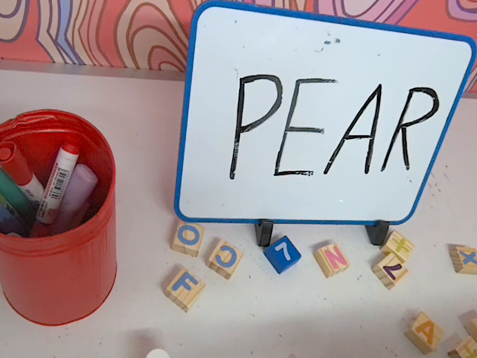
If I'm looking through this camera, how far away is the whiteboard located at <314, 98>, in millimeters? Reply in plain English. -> Along the camera's viewing axis, the whiteboard located at <314, 98> is 421 mm out.
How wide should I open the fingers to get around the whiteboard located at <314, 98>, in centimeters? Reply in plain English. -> The span of the whiteboard located at <314, 98> from edge to edge is 20.6 cm.
